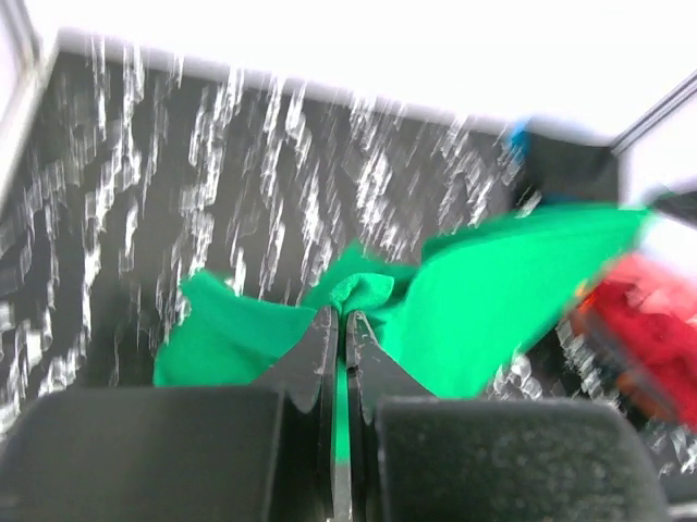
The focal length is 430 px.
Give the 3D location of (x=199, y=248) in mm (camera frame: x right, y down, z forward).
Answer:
(-207, -23, 585)

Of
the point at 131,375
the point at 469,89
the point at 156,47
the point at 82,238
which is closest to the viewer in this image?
the point at 131,375

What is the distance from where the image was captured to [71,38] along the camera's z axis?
26.11 inches

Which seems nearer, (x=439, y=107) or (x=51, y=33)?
(x=51, y=33)

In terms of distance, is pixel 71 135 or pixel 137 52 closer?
pixel 71 135

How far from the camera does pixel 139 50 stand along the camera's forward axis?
69.2 centimetres

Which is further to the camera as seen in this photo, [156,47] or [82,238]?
[156,47]

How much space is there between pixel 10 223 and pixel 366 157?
538 mm

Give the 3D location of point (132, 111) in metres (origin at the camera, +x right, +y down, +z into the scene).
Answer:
(-0.341, -0.241, 0.659)

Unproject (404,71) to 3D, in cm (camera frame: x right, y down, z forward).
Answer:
(10.0, -35.7, 77.8)

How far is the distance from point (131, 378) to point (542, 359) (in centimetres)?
59.5

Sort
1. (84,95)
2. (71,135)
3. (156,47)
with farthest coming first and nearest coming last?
(156,47) → (84,95) → (71,135)

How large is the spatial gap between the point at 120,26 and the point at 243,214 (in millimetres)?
357

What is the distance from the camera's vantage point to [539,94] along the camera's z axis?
85.6cm

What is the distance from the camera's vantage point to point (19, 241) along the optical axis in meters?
0.513

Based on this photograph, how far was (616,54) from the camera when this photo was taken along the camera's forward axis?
0.787m

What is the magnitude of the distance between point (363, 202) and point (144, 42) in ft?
1.441

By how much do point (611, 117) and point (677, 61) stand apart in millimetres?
148

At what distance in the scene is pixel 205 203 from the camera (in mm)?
622

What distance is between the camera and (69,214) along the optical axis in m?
0.549

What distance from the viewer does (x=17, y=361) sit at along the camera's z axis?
453mm

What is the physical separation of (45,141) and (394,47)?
0.564 m

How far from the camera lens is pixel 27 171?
0.560 meters
